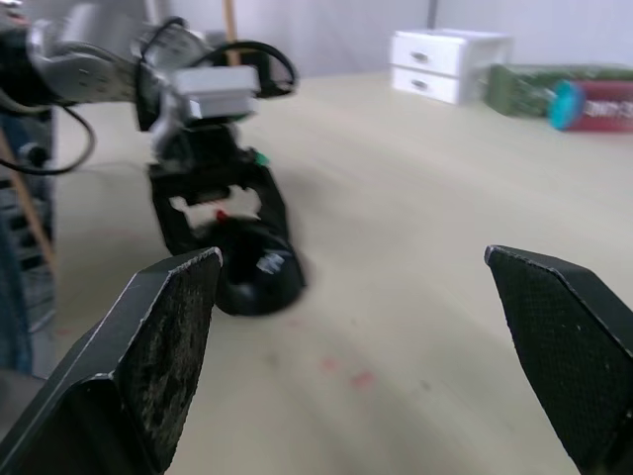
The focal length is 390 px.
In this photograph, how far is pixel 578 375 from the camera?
0.067m

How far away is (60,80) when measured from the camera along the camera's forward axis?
0.300 m

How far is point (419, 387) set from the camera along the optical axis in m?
0.187

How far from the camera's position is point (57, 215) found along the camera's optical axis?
35.1 cm

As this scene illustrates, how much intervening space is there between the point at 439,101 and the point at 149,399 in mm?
746

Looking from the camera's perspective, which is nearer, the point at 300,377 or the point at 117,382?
the point at 117,382

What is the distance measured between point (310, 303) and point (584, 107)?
1.701ft

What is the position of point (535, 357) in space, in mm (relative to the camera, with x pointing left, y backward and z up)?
(-46, -81, -28)

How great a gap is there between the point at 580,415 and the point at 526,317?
2.2cm

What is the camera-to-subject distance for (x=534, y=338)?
81mm

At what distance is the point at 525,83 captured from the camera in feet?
1.988

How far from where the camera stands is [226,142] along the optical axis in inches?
10.75

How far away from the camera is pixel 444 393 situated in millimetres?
183

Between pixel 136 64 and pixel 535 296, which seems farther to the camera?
pixel 136 64

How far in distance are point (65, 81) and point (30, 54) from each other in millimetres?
29

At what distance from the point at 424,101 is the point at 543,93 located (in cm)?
19.5

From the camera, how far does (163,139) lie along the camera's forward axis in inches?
10.06

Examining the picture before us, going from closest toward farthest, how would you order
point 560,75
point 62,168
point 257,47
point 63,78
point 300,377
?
point 300,377 → point 257,47 → point 63,78 → point 62,168 → point 560,75

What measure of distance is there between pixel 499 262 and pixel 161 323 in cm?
8.0

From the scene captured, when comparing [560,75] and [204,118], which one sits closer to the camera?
[204,118]

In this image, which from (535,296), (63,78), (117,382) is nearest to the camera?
(117,382)

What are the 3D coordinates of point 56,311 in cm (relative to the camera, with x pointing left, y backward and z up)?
(16.5, -24.4, -5.4)

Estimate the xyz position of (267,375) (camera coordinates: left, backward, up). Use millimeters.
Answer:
(25, -196, -75)
